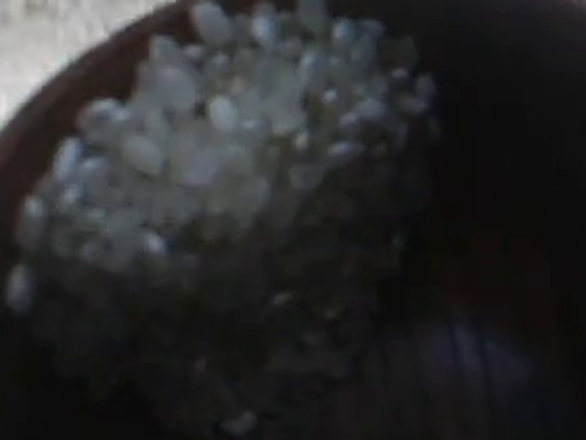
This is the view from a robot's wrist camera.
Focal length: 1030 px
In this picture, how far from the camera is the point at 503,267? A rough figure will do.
13 cm from the camera.
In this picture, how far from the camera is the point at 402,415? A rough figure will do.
13 cm from the camera.
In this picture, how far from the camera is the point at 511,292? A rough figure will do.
13 cm from the camera.
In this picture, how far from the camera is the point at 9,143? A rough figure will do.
10 cm from the camera.
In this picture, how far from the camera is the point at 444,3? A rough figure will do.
11 cm from the camera.
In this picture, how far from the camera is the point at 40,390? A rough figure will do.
10 cm from the camera.
